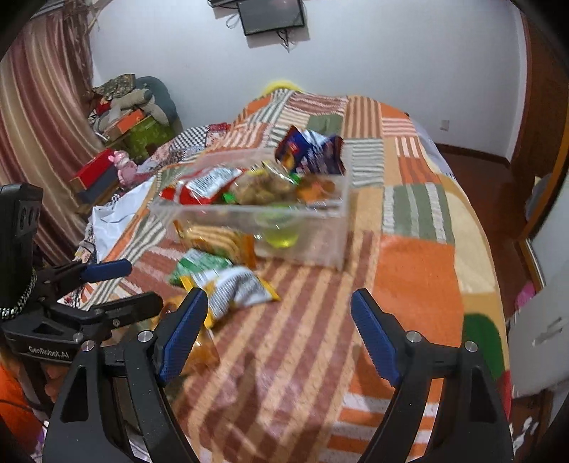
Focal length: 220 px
Is the bedspread at [420, 285] further back in the scene than the blue pack at [313, 150]? Write 1 for yes and 0 for no.
Answer:
0
Is the red pack at [203, 185] further back in the scene than pixel [284, 290]? Write 1 for yes and 0 for no.
Answer:
1
Is the yellow-and-white pack at [238, 289] further back in the scene than the green pack at [199, 262]? Write 1 for yes and 0 for no.
Answer:
0
Is pixel [257, 156] further back in the scene than pixel [185, 332]? Write 1 for yes and 0 for no.
Answer:
1
Is pixel [212, 332] further back in the scene than pixel [443, 210]? Write 1 for yes and 0 for no.
Answer:
0
Is pixel [218, 116] further back in the scene than pixel [383, 118]? Write 1 for yes and 0 for no.
Answer:
1
